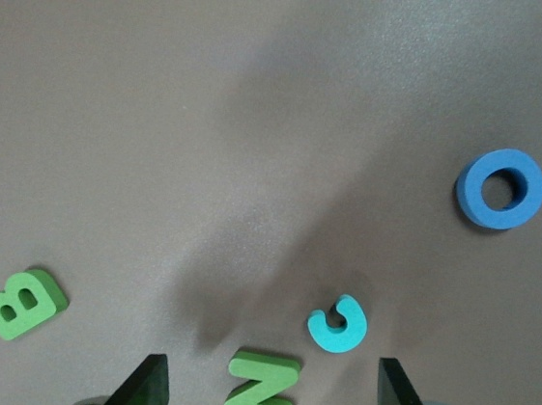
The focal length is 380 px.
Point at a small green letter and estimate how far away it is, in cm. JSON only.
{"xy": [33, 298], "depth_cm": 17.3}
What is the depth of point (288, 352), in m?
0.172
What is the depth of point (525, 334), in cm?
16.6
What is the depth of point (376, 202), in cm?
16.2
